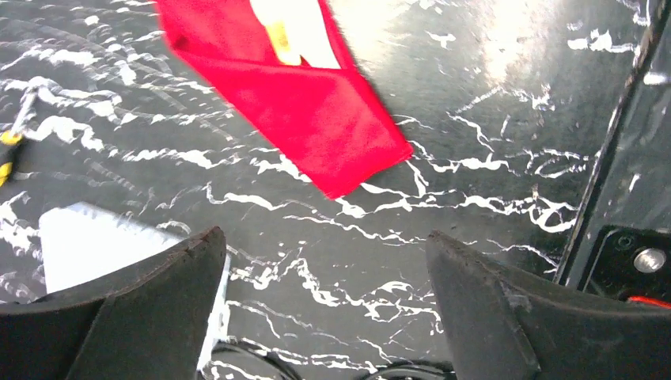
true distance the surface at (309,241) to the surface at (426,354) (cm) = 17.3
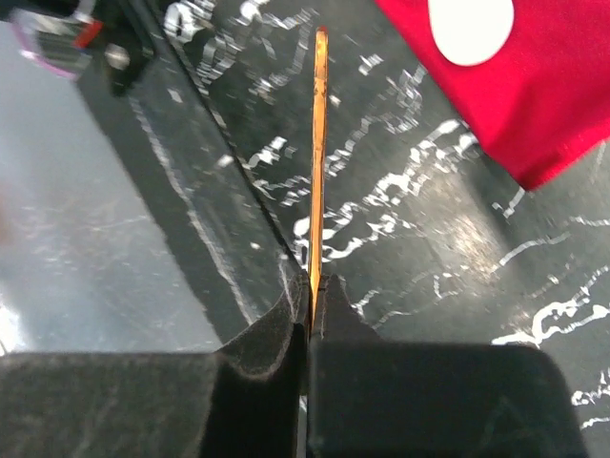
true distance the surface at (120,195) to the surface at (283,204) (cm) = 19.9
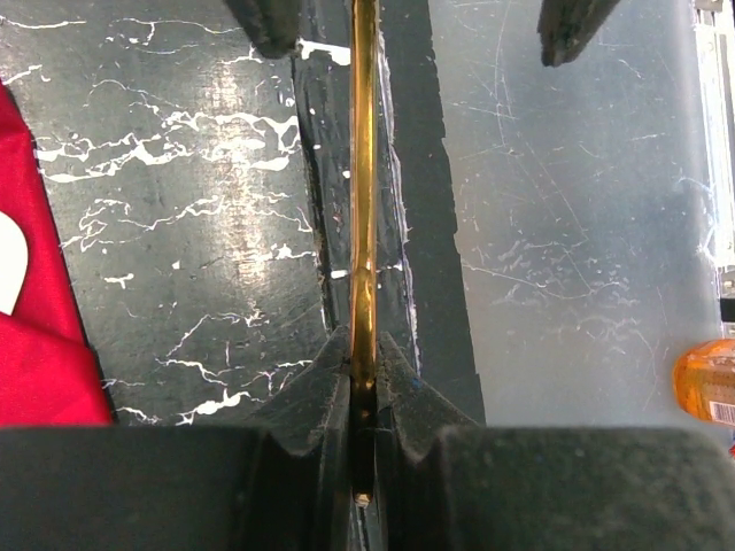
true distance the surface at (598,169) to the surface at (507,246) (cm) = 14.9
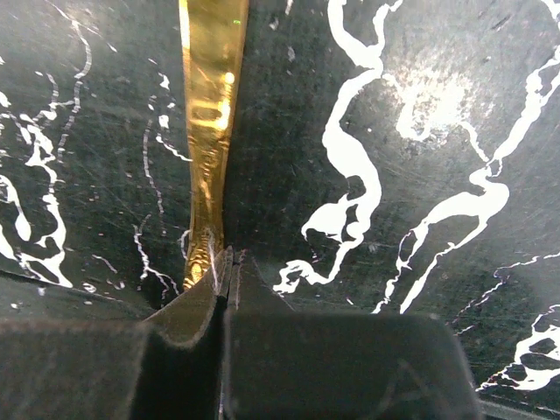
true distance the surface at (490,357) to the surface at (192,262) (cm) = 14.0
